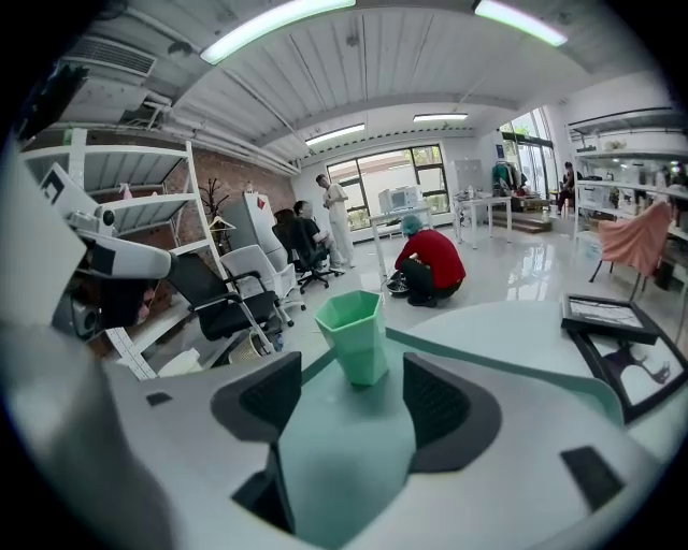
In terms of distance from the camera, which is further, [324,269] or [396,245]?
[396,245]

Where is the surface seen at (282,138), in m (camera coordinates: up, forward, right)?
(2.551, 2.372, -1.209)

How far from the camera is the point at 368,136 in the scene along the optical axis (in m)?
3.449

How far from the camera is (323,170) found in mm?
4005

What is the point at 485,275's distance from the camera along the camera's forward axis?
1.431 m

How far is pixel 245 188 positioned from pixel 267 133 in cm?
114.8

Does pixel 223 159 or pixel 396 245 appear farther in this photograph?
pixel 396 245

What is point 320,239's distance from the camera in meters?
2.146

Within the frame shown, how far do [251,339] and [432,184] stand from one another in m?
5.441

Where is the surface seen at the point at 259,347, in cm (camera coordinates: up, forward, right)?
(-54.0, 107.3, -65.5)

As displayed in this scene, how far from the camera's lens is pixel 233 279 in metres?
1.243

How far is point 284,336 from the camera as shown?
140.0cm

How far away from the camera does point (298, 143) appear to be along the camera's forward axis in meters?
2.972

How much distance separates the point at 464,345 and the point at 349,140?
4.866m

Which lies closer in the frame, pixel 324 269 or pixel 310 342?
pixel 310 342

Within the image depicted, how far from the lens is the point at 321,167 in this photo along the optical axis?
3984 millimetres

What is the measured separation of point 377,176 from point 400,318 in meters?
4.403
